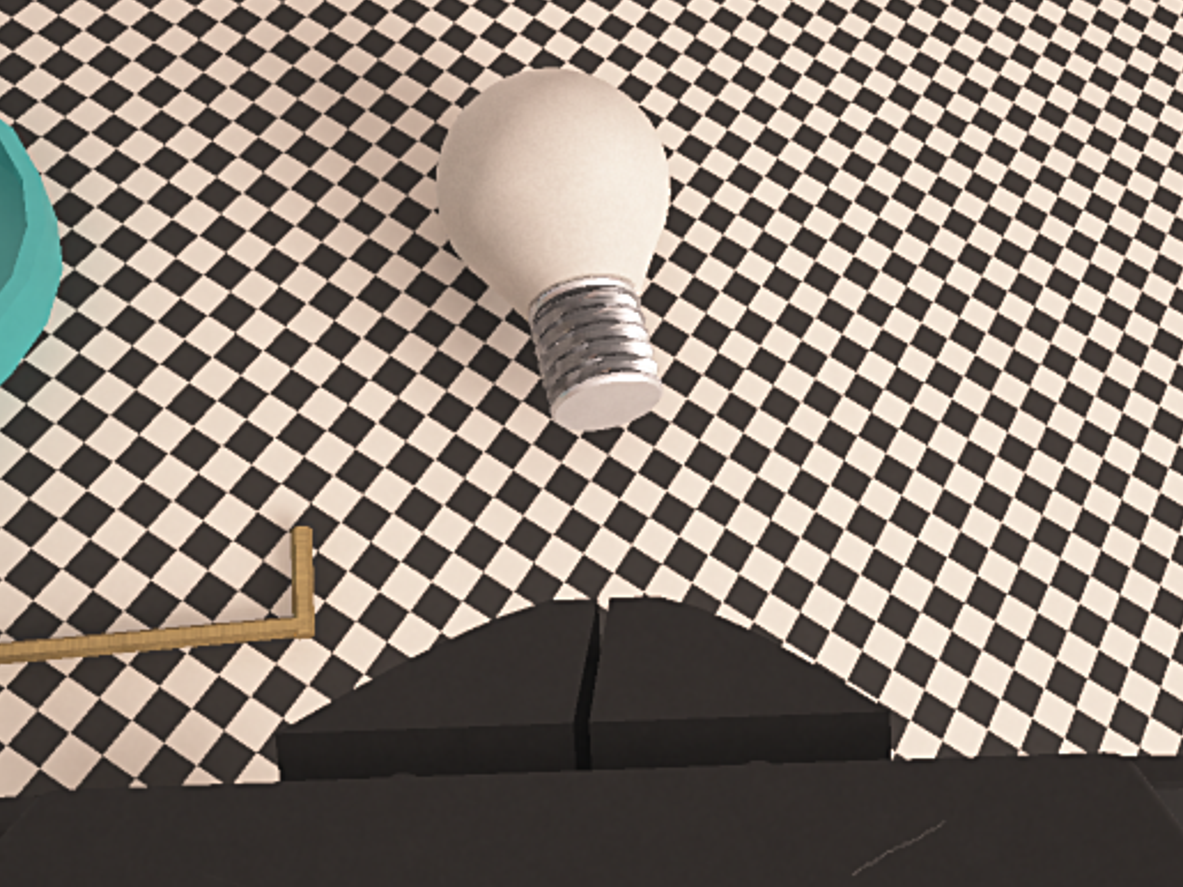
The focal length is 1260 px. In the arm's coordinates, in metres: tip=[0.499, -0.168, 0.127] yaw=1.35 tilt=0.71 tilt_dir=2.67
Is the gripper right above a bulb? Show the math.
Bulb: pixel (563, 230)
Spot straight below the gripper: (535, 790)
Error right in the image ≈ 0.000 m
Error up in the image ≈ 0.109 m
Image right, in the arm's axes = (cos(yaw), sin(yaw)) = (cos(1.35), sin(1.35)) = (0.219, 0.976)
Image up, in the arm's axes = (-sin(yaw), cos(yaw)) = (-0.976, 0.219)
Move = error right × image right + error up × image up = 0.000 × (0.219, 0.976) + 0.109 × (-0.976, 0.219) = (-0.106, 0.024) m
Target = tip + move = (0.499, -0.168) + (-0.106, 0.024) = (0.393, -0.144) m
Distance to move = √((-0.106)² + 0.024²) = 0.109 m
Lined up (within 0.02 m)? 0.109 ≥ 0.02, so no
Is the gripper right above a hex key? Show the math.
Hex key: pixel (180, 635)
Spot straight below the gripper: (535, 790)
Error right in the image ≈ -0.073 m
Error up in the image ≈ 0.031 m
Image right, in the arm's axes = (cos(yaw), sin(yaw)) = (cos(1.35), sin(1.35)) = (0.219, 0.976)
Image up, in the arm's axes = (-sin(yaw), cos(yaw)) = (-0.976, 0.219)
Move = error right × image right + error up × image up = -0.073 × (0.219, 0.976) + 0.031 × (-0.976, 0.219) = (-0.046, -0.064) m
Target = tip + move = (0.499, -0.168) + (-0.046, -0.064) = (0.453, -0.232) m
Distance to move = √((-0.046)² + (-0.064)²) = 0.079 m
Lined up (within 0.02 m)? 0.079 ≥ 0.02, so no
